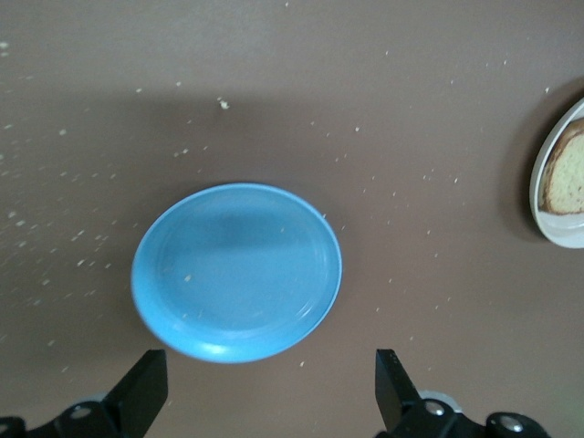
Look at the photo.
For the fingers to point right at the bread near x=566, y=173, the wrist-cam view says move up.
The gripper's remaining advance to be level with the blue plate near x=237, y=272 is 7.4in.
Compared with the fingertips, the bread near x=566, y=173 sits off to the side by 12.5in to the right.
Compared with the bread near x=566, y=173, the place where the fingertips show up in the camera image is lower.
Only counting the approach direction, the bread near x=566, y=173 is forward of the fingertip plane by 9.6in.
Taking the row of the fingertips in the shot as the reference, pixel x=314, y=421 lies below it.
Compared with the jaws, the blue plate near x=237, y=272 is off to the left.
